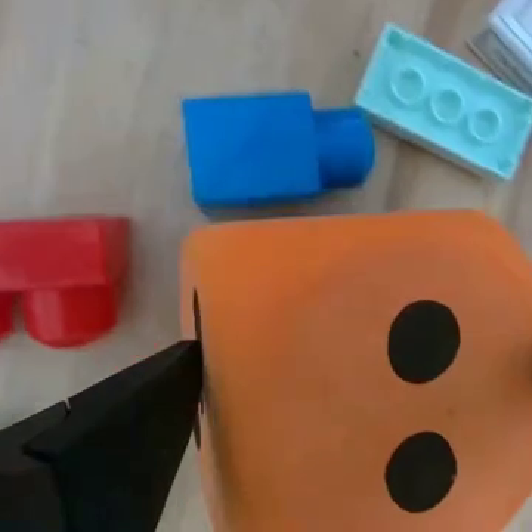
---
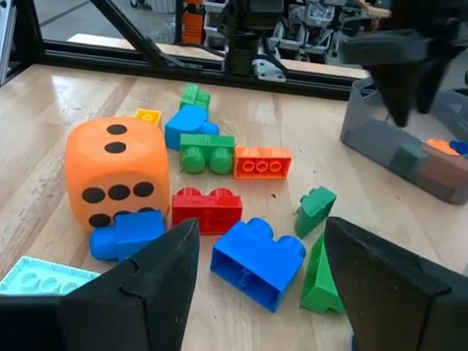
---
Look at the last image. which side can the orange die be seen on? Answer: left
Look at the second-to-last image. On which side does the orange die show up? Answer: right
